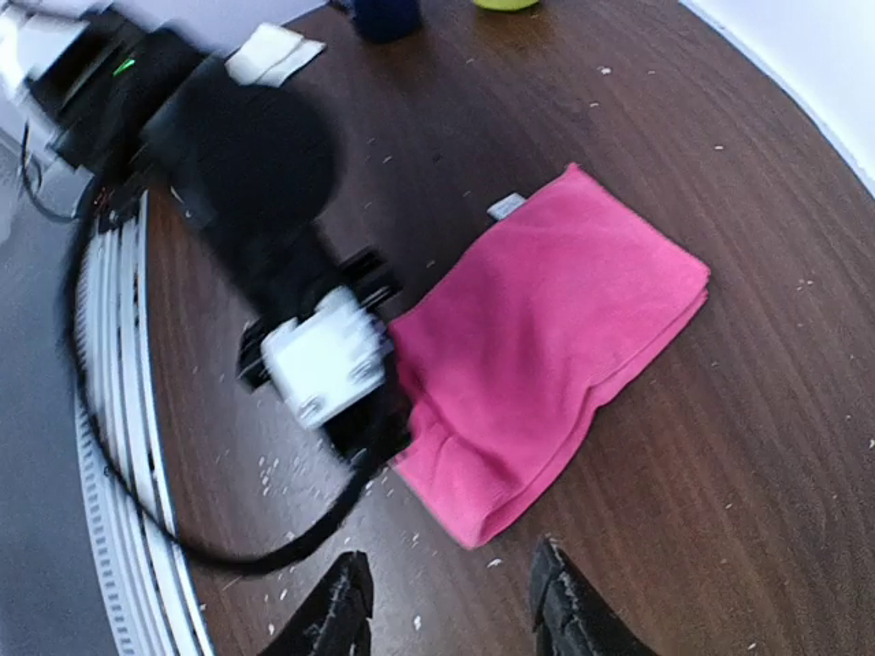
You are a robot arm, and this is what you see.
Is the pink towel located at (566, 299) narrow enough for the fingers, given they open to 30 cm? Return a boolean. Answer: true
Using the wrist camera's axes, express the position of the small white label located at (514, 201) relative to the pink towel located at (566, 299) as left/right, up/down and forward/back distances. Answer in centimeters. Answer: 2.8 cm left, 8.2 cm up, 4.8 cm forward
